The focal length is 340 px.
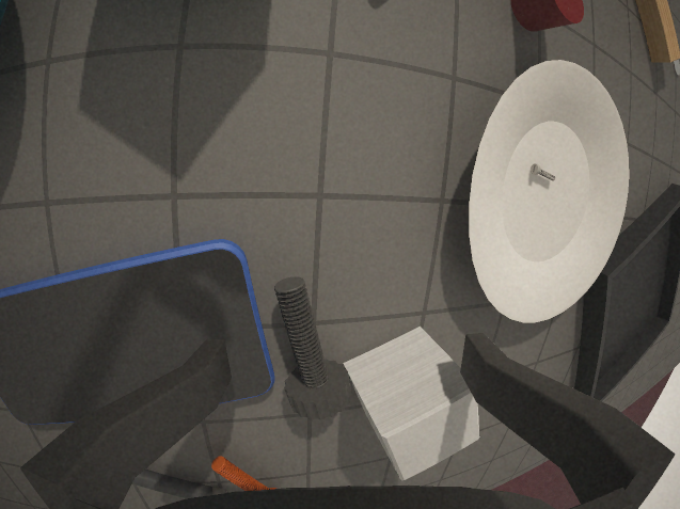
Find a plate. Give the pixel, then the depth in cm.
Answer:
[538, 215], 16.5 cm

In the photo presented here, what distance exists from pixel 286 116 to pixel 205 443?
0.542 ft

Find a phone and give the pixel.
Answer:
[127, 330]

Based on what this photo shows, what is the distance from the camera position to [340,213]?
137 mm

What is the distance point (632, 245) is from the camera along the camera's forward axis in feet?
0.621

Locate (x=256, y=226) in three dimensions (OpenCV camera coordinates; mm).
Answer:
(-32, -11, 129)

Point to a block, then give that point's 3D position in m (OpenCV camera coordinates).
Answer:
(415, 401), at (0.030, 0.058, 0.126)

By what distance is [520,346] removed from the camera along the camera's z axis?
202 mm

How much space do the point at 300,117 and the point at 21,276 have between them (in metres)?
0.138

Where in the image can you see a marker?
[174, 486]

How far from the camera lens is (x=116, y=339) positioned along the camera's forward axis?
117mm

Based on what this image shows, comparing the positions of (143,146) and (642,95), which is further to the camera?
(642,95)

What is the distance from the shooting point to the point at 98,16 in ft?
0.275

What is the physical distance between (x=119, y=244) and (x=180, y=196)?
32 millimetres

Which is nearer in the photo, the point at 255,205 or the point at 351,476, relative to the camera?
the point at 255,205

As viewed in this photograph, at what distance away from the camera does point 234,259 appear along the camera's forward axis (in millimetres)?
122

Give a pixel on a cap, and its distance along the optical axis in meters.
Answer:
(547,12), 0.111 meters

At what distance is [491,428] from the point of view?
22.8 cm

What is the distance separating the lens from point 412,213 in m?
0.147

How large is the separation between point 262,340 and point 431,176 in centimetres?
10.1

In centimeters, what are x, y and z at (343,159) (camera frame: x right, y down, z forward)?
(0.1, -3.7, 13.0)

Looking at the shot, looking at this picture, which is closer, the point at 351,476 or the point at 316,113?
the point at 316,113

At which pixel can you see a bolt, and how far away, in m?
(316, 381), 0.137 m
